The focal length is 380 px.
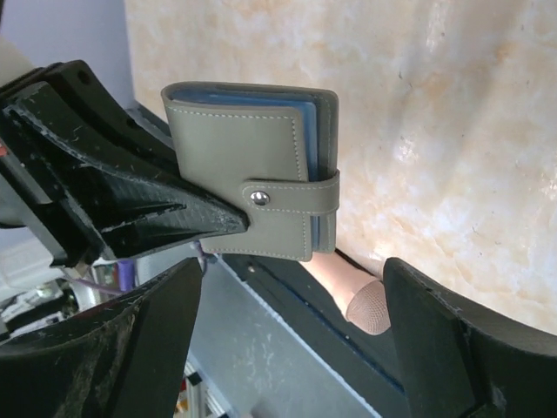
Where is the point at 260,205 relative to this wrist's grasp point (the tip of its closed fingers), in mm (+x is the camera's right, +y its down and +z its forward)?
(-15, -24, 50)

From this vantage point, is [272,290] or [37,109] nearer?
[37,109]

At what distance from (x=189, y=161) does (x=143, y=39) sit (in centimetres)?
48.8

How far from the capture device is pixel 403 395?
35.9 centimetres

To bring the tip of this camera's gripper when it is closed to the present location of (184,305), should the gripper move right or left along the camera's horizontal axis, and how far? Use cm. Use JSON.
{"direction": "left", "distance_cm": 3.6}

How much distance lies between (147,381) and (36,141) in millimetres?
137

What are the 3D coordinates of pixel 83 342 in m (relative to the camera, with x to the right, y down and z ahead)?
(-0.036, 0.025, 0.071)

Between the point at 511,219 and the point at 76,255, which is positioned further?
the point at 511,219

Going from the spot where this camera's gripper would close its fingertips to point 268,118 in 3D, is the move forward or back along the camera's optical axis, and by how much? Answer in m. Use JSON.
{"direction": "forward", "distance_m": 0.019}

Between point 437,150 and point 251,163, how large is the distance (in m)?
0.153

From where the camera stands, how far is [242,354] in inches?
24.79

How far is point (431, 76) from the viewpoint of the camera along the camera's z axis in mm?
254

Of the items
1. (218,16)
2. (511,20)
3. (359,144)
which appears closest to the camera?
(511,20)

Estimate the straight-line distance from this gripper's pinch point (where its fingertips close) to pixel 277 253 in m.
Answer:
0.075

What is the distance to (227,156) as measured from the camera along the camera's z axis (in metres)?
0.187

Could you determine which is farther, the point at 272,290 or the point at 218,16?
the point at 272,290

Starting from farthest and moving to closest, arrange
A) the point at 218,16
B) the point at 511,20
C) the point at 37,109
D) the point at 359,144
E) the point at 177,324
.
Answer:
the point at 218,16
the point at 359,144
the point at 511,20
the point at 37,109
the point at 177,324

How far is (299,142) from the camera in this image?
0.171 metres

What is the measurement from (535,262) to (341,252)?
0.585 feet

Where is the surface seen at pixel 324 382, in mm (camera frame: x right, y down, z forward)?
(57, 215, 461)

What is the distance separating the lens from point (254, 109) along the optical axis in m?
0.168

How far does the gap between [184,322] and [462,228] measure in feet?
0.722

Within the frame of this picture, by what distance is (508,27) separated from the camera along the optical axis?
21.0 cm

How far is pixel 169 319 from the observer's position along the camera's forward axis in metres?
0.111

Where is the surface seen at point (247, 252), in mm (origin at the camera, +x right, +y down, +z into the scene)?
(-18, 27, 230)

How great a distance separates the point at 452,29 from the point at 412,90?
0.152 ft

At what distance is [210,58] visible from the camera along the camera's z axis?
0.462 metres
